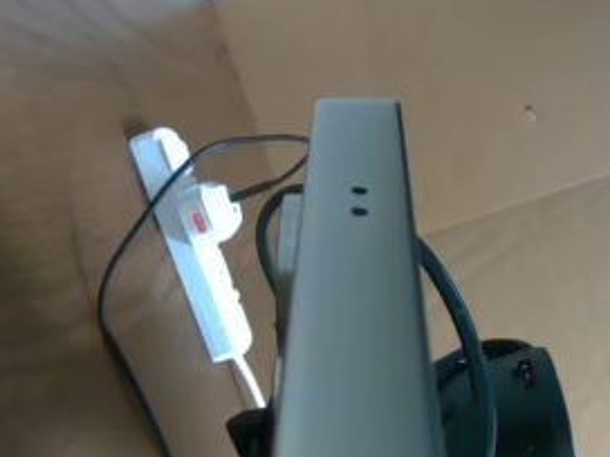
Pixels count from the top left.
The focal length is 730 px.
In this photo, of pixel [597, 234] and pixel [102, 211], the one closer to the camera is pixel [102, 211].
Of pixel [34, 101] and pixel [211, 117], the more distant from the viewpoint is pixel [211, 117].
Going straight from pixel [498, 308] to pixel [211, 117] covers 45.7 centimetres.
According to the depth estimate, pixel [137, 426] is 49.4 centimetres from the camera.
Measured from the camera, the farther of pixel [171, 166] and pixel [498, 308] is pixel [498, 308].
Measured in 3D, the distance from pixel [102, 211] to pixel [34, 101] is 8.8 centimetres.
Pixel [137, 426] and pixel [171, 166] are 23.0 centimetres apart.
